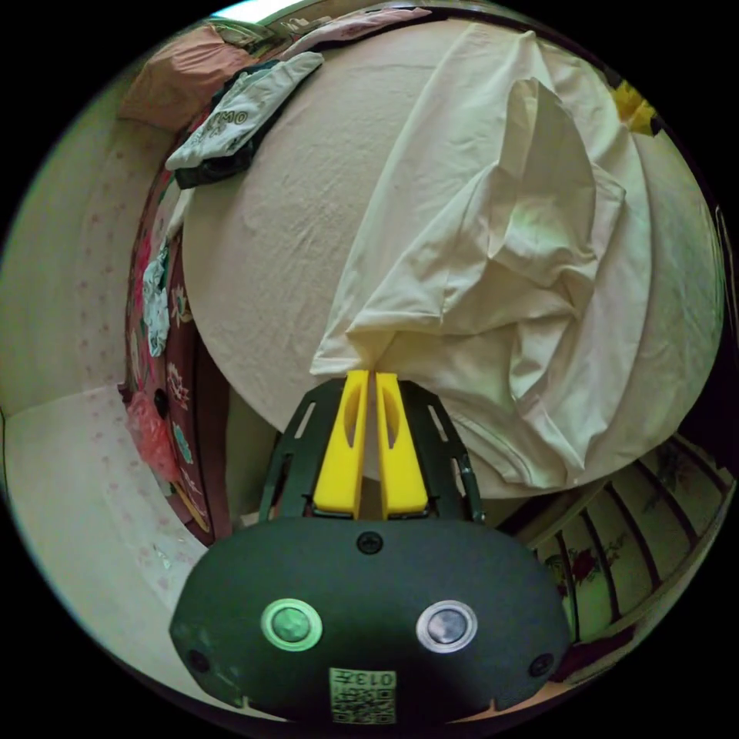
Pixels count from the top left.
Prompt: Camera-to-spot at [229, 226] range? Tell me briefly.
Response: 8.8 inches or so.

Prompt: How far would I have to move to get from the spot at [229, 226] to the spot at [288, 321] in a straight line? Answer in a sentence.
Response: It's about 7.7 inches.

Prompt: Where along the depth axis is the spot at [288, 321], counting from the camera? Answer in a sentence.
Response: I'd say 8.1 inches.

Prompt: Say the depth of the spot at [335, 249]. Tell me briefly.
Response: 6.7 inches from the camera.

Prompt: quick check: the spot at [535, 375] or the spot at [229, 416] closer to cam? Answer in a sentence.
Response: The spot at [535, 375] is nearer the lens.

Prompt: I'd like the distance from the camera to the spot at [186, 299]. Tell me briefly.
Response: Roughly 15.6 inches from the viewpoint.

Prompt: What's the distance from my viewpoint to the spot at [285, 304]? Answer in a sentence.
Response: I'd estimate 8.0 inches.

